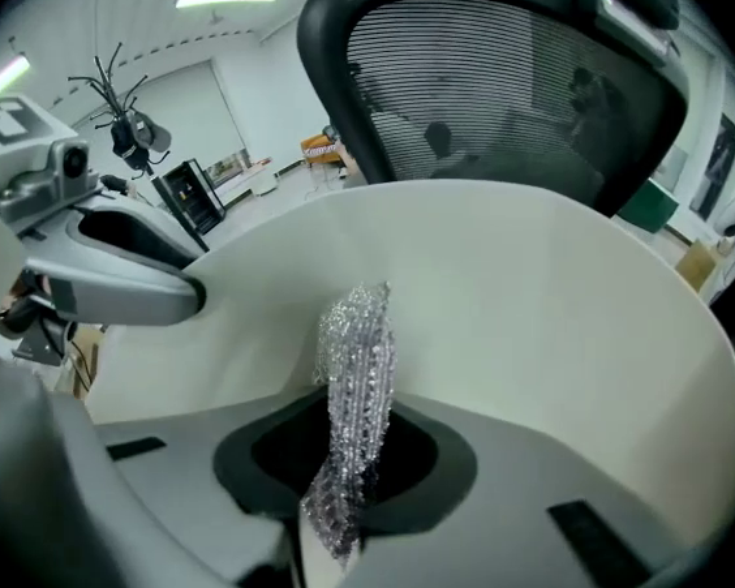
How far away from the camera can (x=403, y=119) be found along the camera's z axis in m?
0.147

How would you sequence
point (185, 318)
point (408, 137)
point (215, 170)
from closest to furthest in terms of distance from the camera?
point (185, 318) → point (408, 137) → point (215, 170)

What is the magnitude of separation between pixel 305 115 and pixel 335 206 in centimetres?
478.5

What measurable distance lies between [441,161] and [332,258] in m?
0.184

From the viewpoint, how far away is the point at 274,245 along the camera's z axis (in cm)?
10.1

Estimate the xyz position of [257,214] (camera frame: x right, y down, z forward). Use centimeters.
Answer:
(-151.4, -110.6, 237.1)

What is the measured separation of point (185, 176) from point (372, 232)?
11.410ft

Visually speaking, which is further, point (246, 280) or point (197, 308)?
point (246, 280)

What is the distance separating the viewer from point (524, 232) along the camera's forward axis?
0.082 m

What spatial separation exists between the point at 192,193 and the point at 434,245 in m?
3.584

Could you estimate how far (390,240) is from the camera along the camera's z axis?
10.9 centimetres

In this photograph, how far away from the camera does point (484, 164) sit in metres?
0.197

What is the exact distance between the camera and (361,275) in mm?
123

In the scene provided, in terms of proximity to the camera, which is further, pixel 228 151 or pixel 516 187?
pixel 228 151

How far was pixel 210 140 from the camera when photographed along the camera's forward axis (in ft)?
6.978

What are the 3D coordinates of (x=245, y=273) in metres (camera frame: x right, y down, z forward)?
(-0.070, -0.012, 0.101)

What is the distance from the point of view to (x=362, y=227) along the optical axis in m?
0.108

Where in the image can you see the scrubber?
[357,367]
